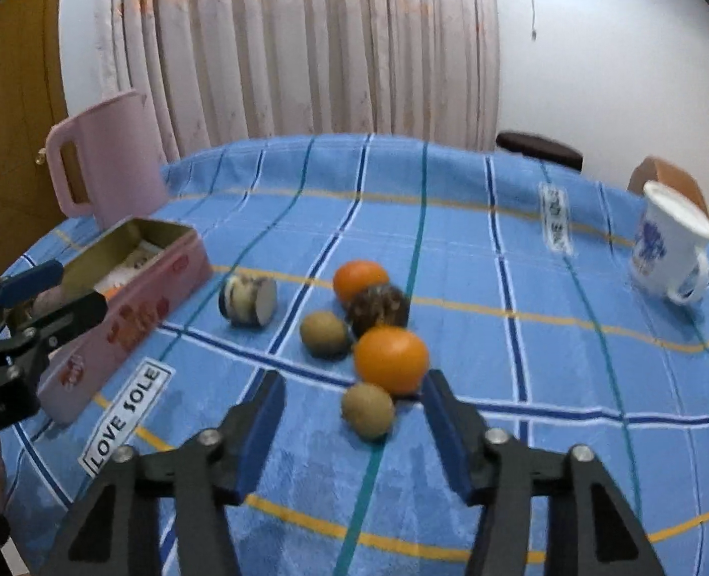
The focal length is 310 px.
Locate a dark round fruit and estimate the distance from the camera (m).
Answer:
(378, 307), 0.174 m

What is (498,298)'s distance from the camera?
0.709 ft

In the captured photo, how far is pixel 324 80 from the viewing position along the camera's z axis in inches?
44.48

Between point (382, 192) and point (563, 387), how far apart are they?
282mm

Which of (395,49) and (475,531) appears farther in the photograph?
(395,49)

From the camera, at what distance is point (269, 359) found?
7.21 inches

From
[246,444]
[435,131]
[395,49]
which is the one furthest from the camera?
[435,131]

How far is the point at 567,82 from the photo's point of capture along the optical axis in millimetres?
1493

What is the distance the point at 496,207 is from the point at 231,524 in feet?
1.182

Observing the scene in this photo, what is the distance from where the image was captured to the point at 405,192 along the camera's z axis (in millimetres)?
343

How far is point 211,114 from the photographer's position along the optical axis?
3.010ft

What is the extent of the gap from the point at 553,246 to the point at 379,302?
0.740 ft

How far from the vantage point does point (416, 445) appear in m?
0.136

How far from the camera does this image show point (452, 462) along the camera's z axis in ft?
0.241

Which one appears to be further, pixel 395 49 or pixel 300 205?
pixel 395 49

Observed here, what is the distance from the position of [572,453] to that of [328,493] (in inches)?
4.17

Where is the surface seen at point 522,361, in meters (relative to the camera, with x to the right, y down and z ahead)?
(0.105, 0.045, 0.168)

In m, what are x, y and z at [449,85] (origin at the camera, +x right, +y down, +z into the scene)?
(0.625, -1.331, 1.631)
